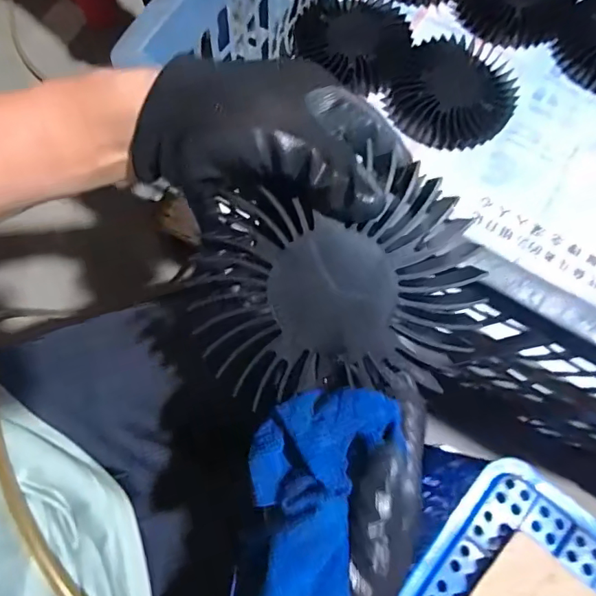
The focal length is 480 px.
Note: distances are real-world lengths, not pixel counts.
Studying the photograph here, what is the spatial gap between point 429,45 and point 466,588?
0.67 meters

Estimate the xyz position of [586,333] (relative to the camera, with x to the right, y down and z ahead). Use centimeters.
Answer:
(19.0, 2.3, 33.4)

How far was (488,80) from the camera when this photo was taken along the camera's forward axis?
0.64 m

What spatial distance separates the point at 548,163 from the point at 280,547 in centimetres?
59.3

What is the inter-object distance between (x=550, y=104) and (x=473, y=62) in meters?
0.12

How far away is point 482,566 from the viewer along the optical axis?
560mm

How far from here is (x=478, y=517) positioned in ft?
1.88

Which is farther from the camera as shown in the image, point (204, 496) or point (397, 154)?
point (204, 496)

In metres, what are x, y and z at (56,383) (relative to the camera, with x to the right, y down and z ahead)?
(-0.211, 0.074, 0.410)

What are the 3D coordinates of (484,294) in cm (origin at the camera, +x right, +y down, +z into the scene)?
(12.7, -0.3, 34.1)

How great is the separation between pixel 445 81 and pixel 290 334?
51.4 cm

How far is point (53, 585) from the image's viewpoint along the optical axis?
339 millimetres

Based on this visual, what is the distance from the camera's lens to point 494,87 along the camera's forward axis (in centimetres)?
63.3

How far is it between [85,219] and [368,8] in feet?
1.97

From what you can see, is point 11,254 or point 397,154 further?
point 11,254

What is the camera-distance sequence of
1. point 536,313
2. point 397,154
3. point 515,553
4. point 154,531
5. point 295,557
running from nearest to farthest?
point 295,557, point 397,154, point 536,313, point 154,531, point 515,553

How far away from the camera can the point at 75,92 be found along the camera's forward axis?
0.771 feet

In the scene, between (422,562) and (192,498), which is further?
(422,562)

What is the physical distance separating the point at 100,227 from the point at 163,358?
0.57 m

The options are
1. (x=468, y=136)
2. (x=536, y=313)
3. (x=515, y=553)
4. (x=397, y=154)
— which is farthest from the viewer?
(x=468, y=136)

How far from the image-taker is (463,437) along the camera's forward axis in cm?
80.9

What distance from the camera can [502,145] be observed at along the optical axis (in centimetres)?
64.0

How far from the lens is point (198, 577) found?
39.6 centimetres
